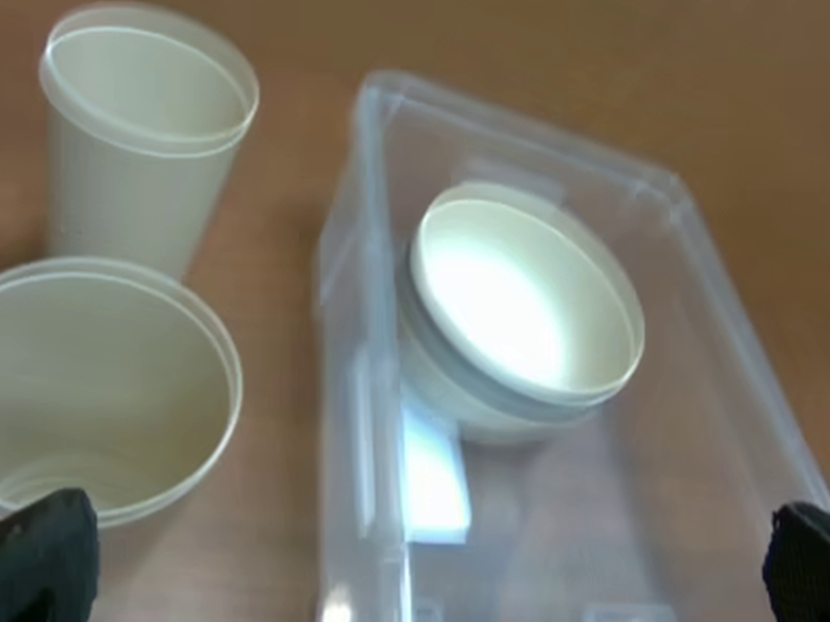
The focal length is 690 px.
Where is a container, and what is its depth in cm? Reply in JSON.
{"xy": [567, 547], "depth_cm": 45.2}
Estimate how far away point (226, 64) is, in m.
0.34
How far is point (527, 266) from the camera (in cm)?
51.9
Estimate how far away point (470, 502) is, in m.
0.44
